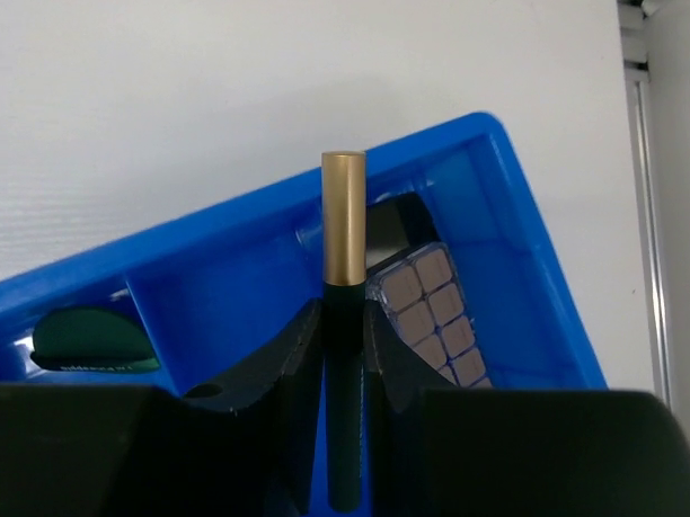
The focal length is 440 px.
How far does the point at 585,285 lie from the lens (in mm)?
316

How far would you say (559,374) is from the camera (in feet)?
0.718

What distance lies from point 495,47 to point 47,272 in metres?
0.303

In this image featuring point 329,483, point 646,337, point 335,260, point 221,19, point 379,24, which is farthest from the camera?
point 646,337

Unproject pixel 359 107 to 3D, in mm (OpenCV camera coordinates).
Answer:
(9, -93, 271)

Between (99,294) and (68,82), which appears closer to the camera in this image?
(99,294)

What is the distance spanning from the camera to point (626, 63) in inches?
14.82

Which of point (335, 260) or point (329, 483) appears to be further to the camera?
point (329, 483)

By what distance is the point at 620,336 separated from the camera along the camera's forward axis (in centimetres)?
32.1

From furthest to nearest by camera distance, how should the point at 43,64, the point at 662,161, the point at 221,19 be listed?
the point at 662,161
the point at 221,19
the point at 43,64

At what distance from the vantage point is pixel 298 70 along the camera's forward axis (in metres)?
0.261

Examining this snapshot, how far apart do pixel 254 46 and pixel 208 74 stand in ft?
0.106

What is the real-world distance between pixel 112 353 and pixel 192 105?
0.443ft

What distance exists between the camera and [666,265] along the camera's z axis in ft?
1.224

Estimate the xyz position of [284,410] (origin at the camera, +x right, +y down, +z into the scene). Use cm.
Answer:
(-1.0, 2.5, 7.2)

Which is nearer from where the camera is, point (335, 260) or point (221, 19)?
point (335, 260)

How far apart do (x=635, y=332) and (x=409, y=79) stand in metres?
0.253

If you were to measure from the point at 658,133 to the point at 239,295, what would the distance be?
387 millimetres

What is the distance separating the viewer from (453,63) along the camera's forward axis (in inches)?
11.62

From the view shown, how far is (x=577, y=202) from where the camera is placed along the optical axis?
320 millimetres

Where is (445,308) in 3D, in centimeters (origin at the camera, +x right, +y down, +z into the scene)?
(5.5, 2.7, 24.0)

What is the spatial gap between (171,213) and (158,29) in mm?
100

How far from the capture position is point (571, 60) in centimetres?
32.9
